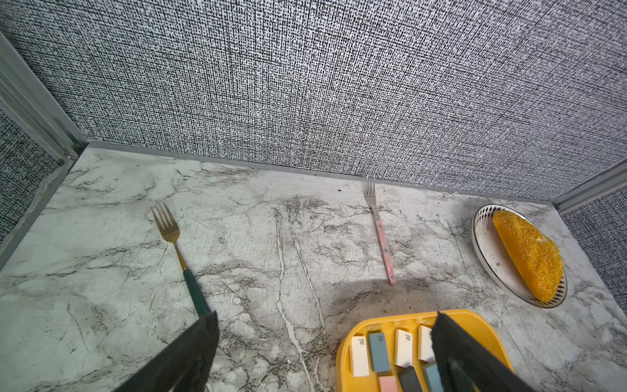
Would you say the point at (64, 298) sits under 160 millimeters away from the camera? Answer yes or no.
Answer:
no
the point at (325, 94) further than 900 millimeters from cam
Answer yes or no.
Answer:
no
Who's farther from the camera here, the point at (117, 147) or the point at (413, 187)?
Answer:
the point at (413, 187)
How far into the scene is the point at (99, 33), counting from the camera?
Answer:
291 millimeters
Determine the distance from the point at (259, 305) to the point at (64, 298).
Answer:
235 millimeters
